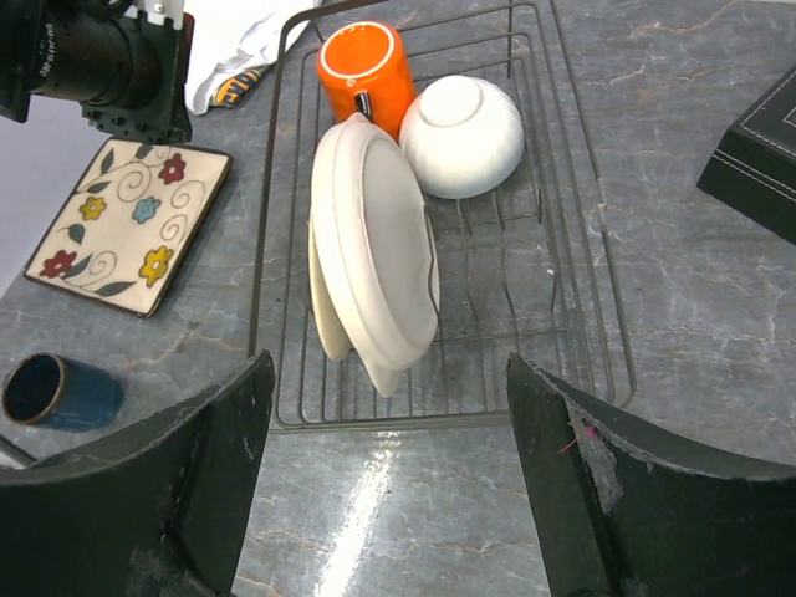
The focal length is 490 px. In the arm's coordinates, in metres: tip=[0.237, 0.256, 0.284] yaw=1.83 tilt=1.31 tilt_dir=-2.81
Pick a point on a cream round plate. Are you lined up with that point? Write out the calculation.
Cream round plate: at (373, 249)
Going straight down, the gripper lands at: (481, 464)
Gap right in the image: about -0.039 m
Gap up in the image: about 0.109 m
Image right, in the arm's axes = (cos(yaw), sin(yaw)) = (cos(1.83), sin(1.83)) = (-0.256, 0.967)
Image up, in the arm's axes = (-sin(yaw), cos(yaw)) = (-0.967, -0.256)
Move = gap right * image right + gap up * image up = -0.039 * (-0.256, 0.967) + 0.109 * (-0.967, -0.256) = (-0.095, -0.066) m
New position = tip + move = (0.237, 0.256) + (-0.095, -0.066) = (0.142, 0.190) m
Length of the move = sqrt((-0.095)^2 + (-0.066)^2) = 0.116 m
Lined up (within 0.02 m)? 0.116 >= 0.02, so no
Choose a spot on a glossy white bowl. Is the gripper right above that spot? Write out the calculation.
Glossy white bowl: at (460, 131)
Going straight down, the gripper lands at: (481, 464)
Gap right in the image: about 0.012 m (as if seen from straight overhead; perspective puts the point's pixel left of the landing spot)
Gap up in the image: about 0.261 m
Image right, in the arm's axes = (cos(yaw), sin(yaw)) = (cos(1.83), sin(1.83)) = (-0.256, 0.967)
Image up, in the arm's axes = (-sin(yaw), cos(yaw)) = (-0.967, -0.256)
Move = gap right * image right + gap up * image up = 0.012 * (-0.256, 0.967) + 0.261 * (-0.967, -0.256) = (-0.255, -0.055) m
New position = tip + move = (0.237, 0.256) + (-0.255, -0.055) = (-0.018, 0.201) m
Length of the move = sqrt((-0.255)^2 + (-0.055)^2) = 0.261 m
Lined up (within 0.02 m)? 0.261 >= 0.02, so no
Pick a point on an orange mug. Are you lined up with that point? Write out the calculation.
Orange mug: at (363, 69)
Going straight down, the gripper lands at: (481, 464)
Gap right in the image: about -0.066 m
Gap up in the image: about 0.324 m
Image right, in the arm's axes = (cos(yaw), sin(yaw)) = (cos(1.83), sin(1.83)) = (-0.256, 0.967)
Image up, in the arm's axes = (-sin(yaw), cos(yaw)) = (-0.967, -0.256)
Move = gap right * image right + gap up * image up = -0.066 * (-0.256, 0.967) + 0.324 * (-0.967, -0.256) = (-0.296, -0.147) m
New position = tip + move = (0.237, 0.256) + (-0.296, -0.147) = (-0.059, 0.109) m
Length of the move = sqrt((-0.296)^2 + (-0.147)^2) = 0.330 m
Lined up (within 0.02 m)? 0.330 >= 0.02, so no
